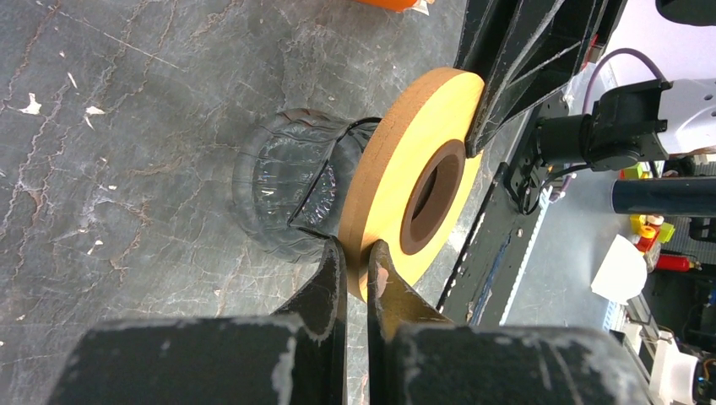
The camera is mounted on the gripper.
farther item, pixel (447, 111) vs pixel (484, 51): Pixel (484, 51)
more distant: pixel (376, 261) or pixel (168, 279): Pixel (168, 279)
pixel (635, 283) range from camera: 665 mm
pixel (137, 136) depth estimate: 210 mm
